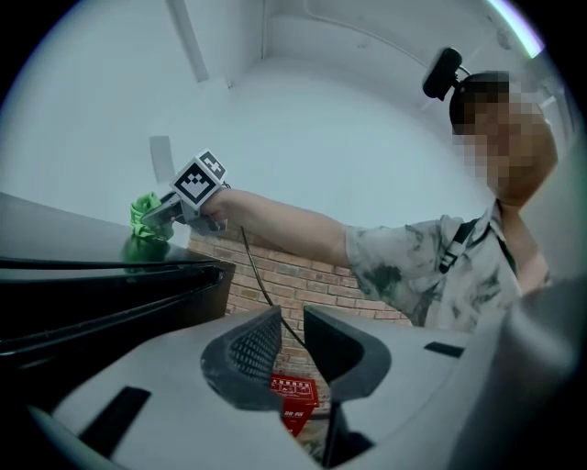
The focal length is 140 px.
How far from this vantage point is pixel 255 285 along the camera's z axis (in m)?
0.671

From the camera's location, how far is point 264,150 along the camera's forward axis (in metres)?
0.592

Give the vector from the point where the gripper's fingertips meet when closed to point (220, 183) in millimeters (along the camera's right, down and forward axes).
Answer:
(-134, -147, 104)

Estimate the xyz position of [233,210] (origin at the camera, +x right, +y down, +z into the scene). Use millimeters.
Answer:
(-121, -53, 261)

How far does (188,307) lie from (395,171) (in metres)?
1.026

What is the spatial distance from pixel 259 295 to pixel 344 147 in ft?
2.952

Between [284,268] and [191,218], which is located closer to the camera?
[191,218]

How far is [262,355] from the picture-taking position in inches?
3.09

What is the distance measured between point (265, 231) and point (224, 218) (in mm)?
98

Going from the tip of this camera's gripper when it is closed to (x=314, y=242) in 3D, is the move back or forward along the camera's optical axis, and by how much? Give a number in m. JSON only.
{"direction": "forward", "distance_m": 0.145}

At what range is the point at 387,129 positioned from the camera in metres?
0.701

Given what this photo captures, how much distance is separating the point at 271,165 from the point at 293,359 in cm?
107.5

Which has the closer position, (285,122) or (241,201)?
(241,201)

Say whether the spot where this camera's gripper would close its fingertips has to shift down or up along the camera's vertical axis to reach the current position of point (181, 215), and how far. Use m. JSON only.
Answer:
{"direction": "up", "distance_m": 0.096}

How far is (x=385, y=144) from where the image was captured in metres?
0.682

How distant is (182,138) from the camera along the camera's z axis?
508mm

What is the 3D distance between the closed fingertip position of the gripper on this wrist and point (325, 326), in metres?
0.032

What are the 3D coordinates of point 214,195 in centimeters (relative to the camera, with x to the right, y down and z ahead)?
(-15.3, -7.9, 23.8)

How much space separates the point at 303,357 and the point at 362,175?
108.9cm

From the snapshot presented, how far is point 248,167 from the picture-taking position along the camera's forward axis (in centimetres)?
58.0

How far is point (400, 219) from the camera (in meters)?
0.651

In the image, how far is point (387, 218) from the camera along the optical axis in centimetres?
64.0

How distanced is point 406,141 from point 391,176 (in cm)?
43.9

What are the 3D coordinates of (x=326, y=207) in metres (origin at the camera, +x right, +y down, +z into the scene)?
(0.145, -0.136, 0.606)

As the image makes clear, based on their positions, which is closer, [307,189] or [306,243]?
[306,243]
